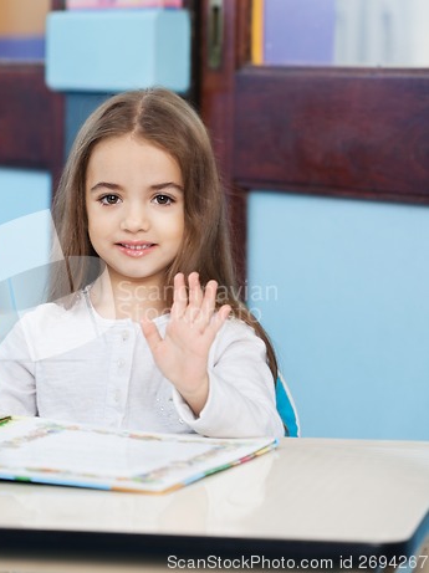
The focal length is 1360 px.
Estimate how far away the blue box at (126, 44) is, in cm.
357.8
